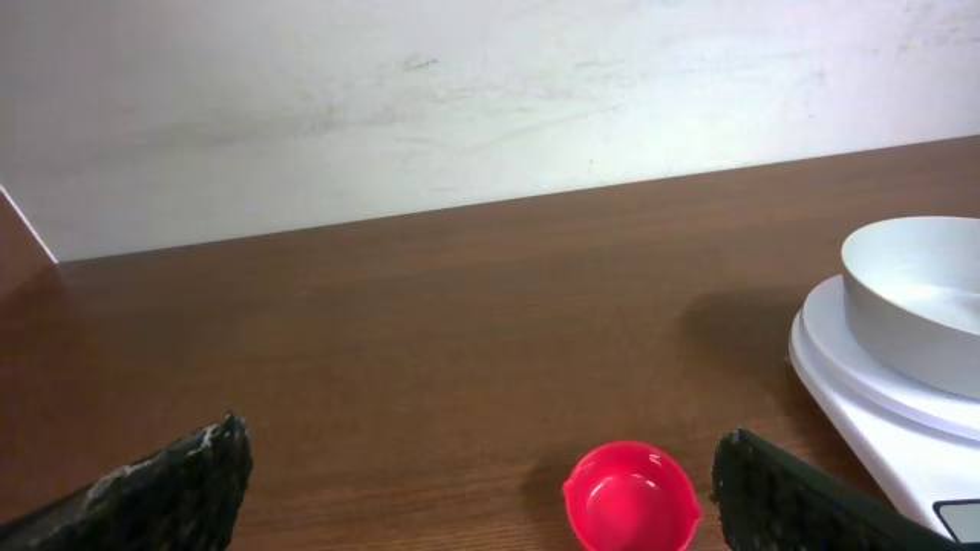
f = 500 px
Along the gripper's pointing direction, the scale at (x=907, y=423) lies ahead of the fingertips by 11.9 centimeters.
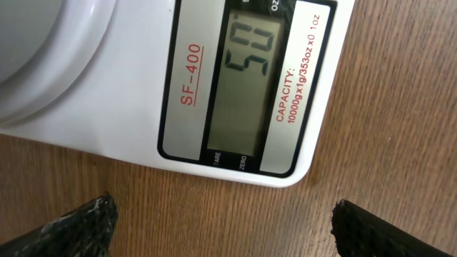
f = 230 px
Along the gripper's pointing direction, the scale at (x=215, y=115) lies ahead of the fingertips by 1.2 centimeters.
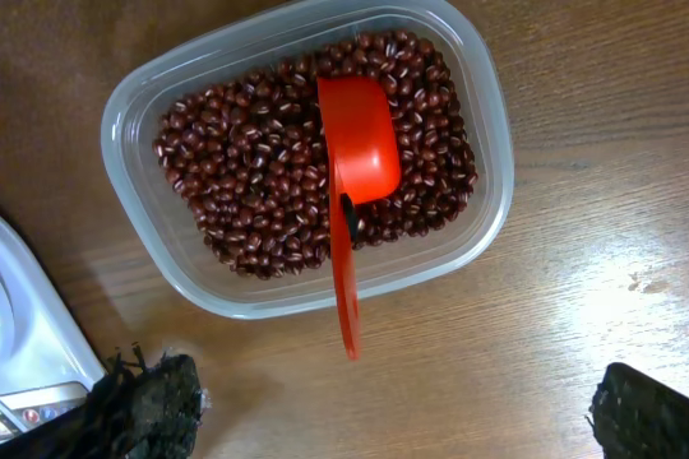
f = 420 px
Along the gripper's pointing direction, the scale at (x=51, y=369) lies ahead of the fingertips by 13.6 centimeters.
